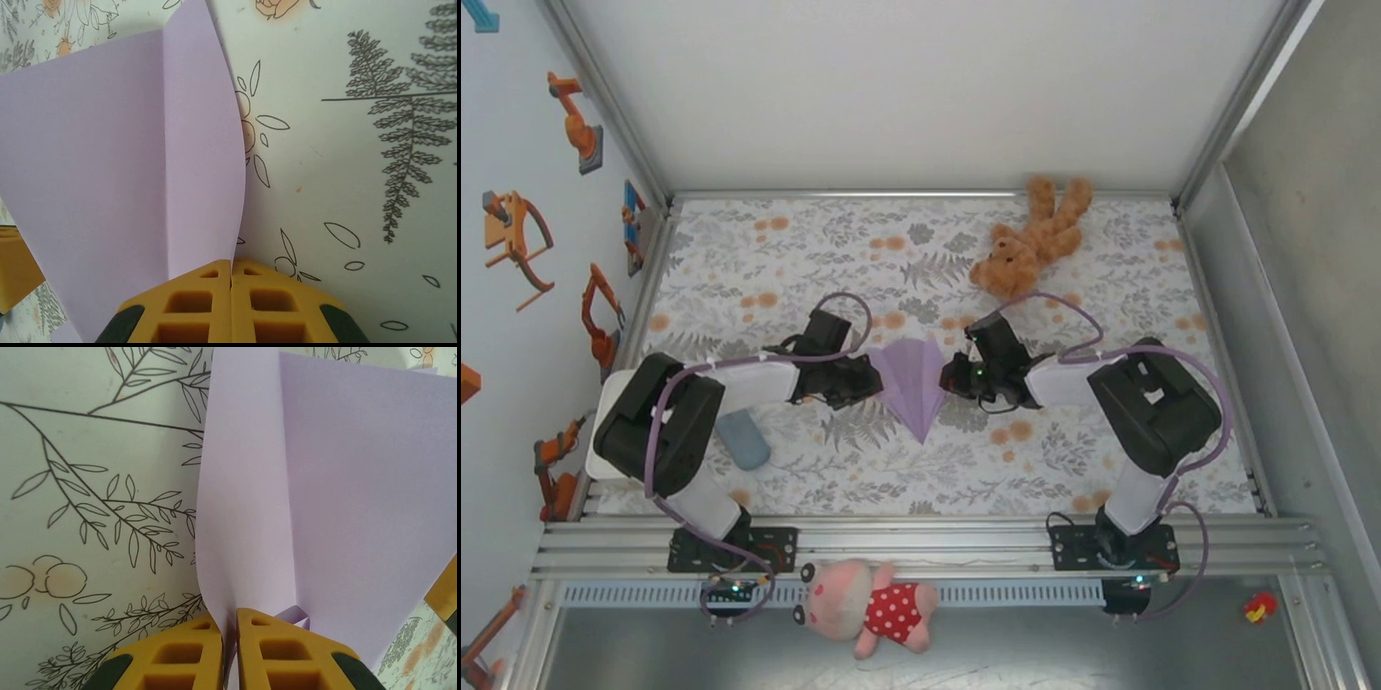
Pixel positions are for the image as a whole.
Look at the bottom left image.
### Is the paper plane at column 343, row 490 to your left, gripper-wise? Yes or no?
no

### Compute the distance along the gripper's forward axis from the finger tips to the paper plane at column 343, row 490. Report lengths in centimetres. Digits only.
2.5

